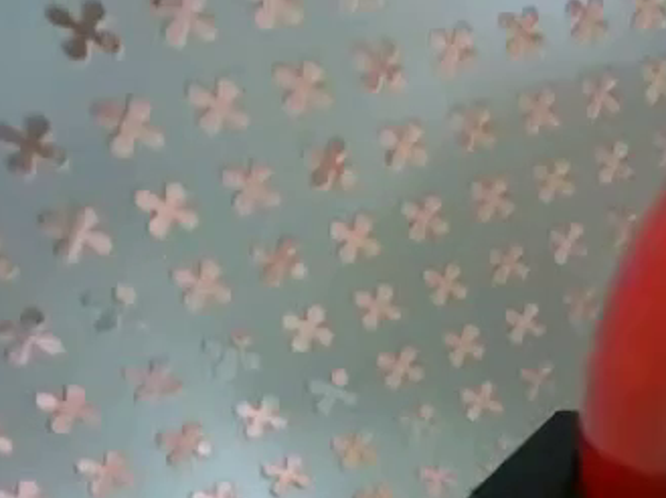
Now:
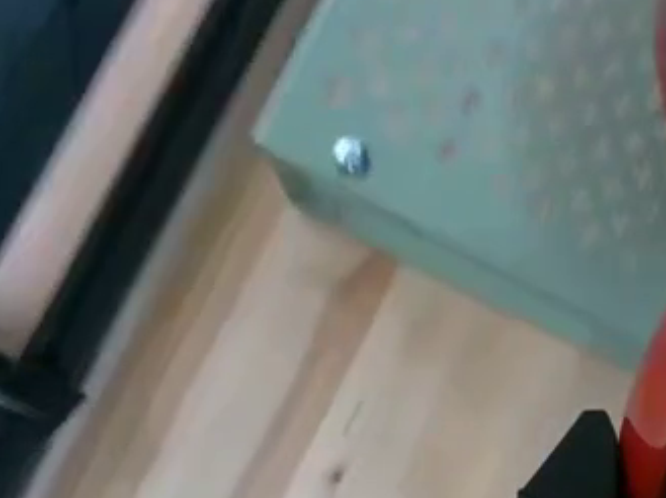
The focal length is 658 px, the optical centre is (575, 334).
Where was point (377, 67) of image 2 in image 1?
out of view
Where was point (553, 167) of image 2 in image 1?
out of view
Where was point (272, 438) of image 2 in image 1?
out of view
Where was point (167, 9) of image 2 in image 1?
out of view
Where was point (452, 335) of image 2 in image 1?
hidden
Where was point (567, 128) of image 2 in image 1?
[382, 451]
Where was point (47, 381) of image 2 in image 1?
out of view
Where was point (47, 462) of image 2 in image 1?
out of view
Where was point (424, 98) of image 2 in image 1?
[89, 445]
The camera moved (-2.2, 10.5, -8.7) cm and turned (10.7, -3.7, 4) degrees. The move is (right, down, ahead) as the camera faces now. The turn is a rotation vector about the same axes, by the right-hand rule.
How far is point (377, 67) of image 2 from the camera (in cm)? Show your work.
Match in image 1: out of view, so can't triangulate
Depth by eye: about 17.7 cm
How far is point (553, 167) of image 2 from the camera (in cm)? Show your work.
Match in image 1: out of view, so can't triangulate
Depth by eye: about 19.7 cm
